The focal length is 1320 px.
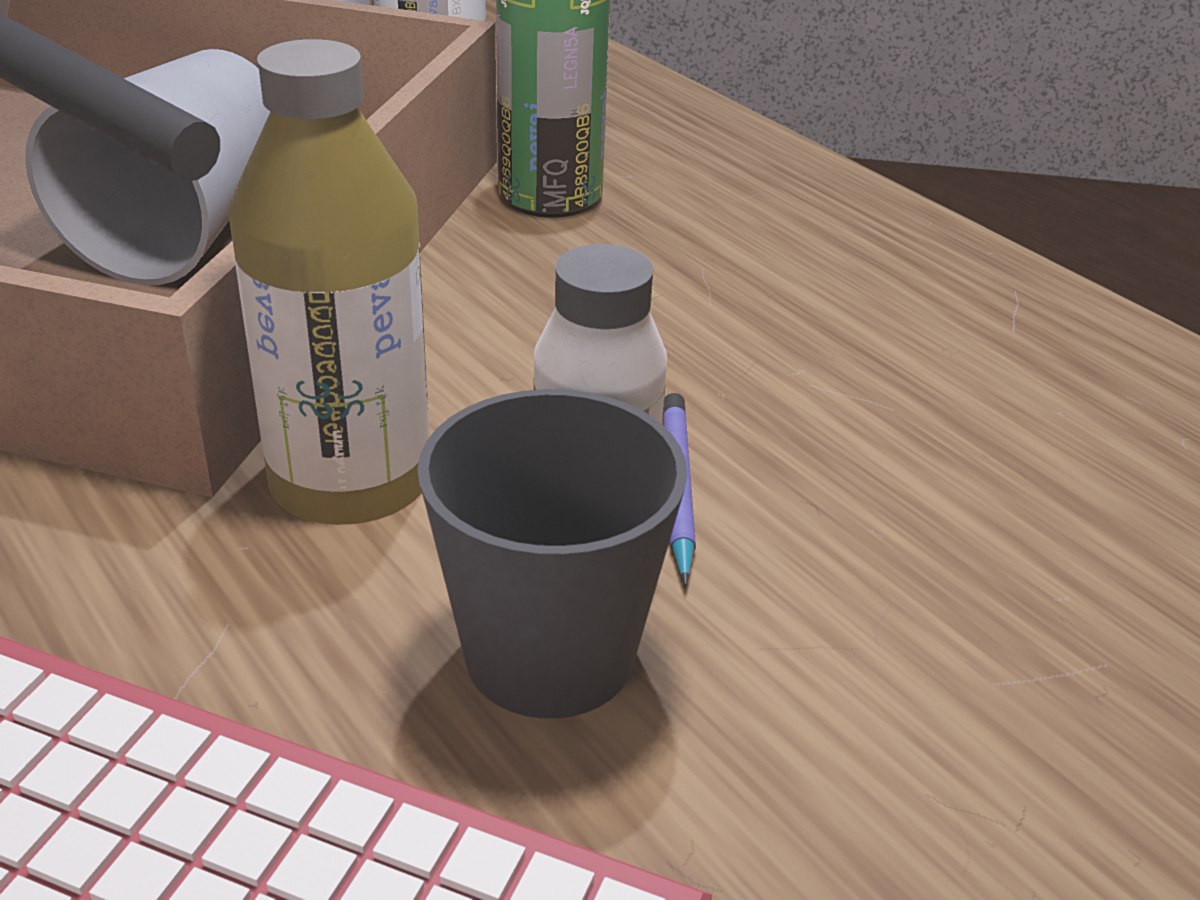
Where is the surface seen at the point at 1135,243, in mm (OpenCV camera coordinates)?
(1085, -418, 2674)

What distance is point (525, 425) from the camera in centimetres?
40.1

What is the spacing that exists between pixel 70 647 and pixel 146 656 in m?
0.024

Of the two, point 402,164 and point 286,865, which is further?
point 402,164

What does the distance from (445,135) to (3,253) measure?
208 mm

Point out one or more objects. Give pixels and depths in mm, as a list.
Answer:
- cup (551, 493): 413 mm

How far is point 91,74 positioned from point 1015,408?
375mm

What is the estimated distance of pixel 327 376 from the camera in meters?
0.424

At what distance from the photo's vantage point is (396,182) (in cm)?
41.2

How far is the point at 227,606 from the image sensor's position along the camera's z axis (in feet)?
1.401

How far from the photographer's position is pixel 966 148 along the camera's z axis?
9.557 ft

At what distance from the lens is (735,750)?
1.268ft

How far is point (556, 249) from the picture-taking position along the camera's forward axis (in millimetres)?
628

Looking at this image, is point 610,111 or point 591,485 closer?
point 591,485

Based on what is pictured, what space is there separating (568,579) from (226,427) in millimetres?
180

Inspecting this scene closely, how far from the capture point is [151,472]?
0.473 meters

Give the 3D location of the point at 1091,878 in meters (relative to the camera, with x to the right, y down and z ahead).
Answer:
(0.132, 0.115, 0.355)

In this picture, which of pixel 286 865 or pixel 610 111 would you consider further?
pixel 610 111
